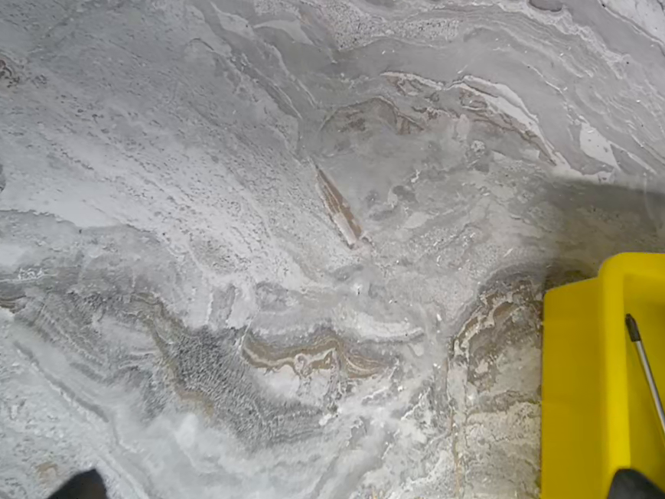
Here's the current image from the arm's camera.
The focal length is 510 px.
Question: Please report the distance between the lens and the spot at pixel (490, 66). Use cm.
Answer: 33.8 centimetres.

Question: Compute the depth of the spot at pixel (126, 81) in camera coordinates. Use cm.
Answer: About 30.3 centimetres from the camera.

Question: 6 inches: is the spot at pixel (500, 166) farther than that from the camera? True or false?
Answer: True.

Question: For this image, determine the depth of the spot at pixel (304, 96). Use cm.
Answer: The spot at pixel (304, 96) sits about 31.6 centimetres away.

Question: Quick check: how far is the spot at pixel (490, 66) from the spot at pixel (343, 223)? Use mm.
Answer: approx 146 millimetres

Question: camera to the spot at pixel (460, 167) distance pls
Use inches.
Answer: It's roughly 12.7 inches from the lens.

